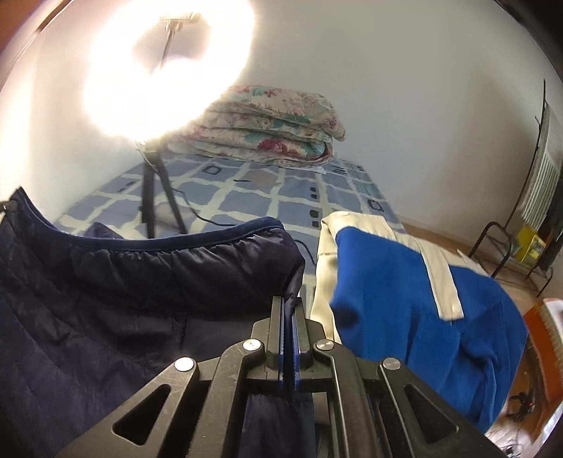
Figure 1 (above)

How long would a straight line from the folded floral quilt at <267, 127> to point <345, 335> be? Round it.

about 76 centimetres

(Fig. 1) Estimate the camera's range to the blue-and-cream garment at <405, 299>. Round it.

about 20 centimetres

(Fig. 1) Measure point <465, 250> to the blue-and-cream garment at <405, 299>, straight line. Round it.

about 184 centimetres

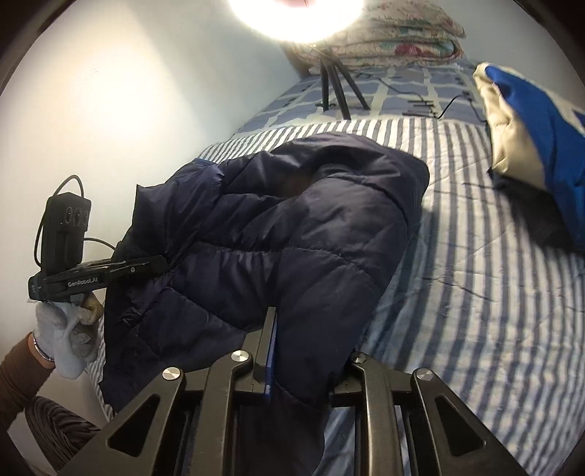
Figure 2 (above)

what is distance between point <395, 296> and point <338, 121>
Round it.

about 38 centimetres

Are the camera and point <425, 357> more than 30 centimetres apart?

no

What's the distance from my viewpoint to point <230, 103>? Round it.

about 57 centimetres

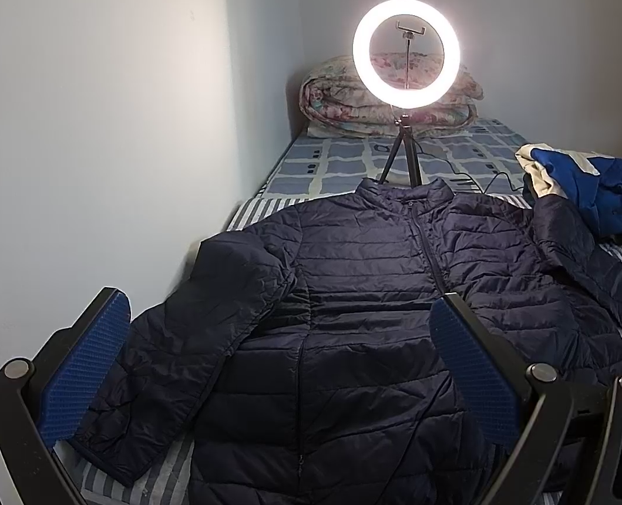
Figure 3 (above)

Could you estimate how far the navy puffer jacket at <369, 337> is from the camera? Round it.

about 42 centimetres

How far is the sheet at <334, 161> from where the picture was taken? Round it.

about 118 centimetres

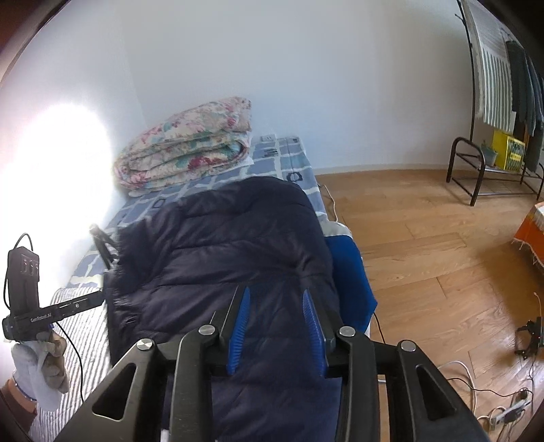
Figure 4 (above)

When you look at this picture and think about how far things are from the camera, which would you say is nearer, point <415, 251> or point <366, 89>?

point <415, 251>

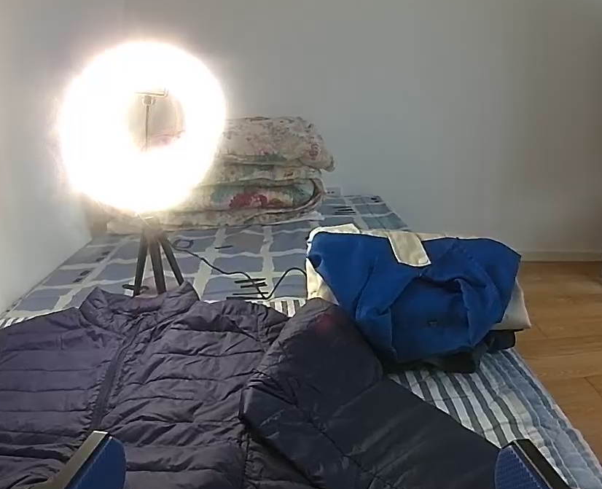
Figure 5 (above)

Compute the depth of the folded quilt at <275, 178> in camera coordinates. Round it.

about 134 centimetres

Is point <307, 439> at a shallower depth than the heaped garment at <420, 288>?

yes

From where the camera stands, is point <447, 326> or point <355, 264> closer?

point <447, 326>

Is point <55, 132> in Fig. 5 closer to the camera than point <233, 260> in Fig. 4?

no

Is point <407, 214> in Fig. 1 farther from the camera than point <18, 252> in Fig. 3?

yes

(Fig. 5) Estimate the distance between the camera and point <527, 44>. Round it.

about 159 centimetres

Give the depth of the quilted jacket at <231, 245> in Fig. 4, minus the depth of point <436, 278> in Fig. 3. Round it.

-33 centimetres

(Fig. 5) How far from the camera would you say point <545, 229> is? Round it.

about 192 centimetres

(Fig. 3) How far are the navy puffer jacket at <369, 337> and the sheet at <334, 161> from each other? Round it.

about 86 centimetres

